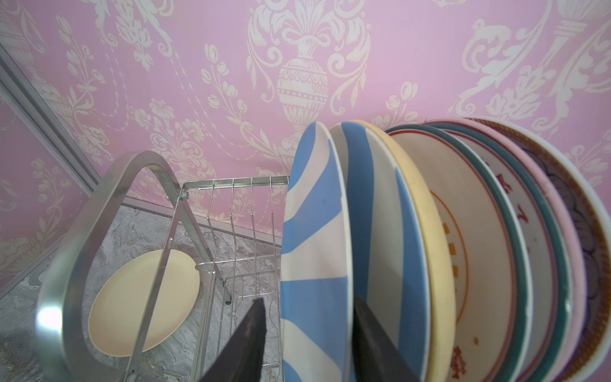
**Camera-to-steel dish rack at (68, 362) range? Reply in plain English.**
Roughly 10.7 cm from the viewpoint.

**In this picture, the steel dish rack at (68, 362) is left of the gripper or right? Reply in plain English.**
Looks like left.

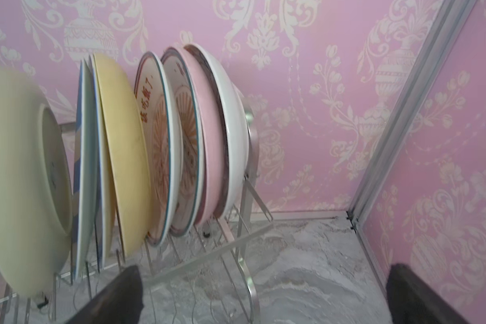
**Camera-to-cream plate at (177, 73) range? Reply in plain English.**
Roughly 27.7 cm from the viewpoint.

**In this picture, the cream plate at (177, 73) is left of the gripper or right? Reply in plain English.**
Looks like left.

